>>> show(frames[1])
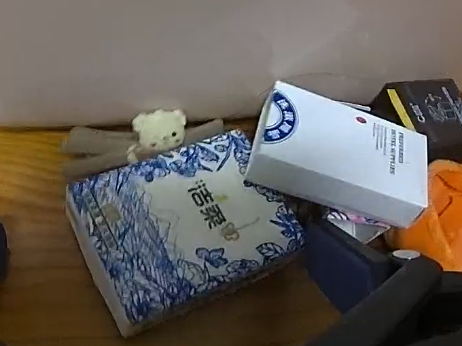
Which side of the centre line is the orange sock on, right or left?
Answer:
right
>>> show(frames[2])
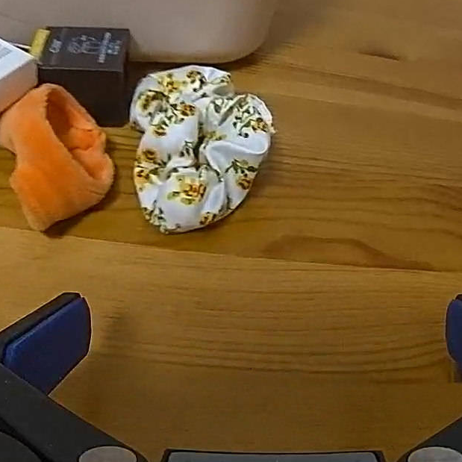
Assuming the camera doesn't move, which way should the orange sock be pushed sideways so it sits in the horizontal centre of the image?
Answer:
right
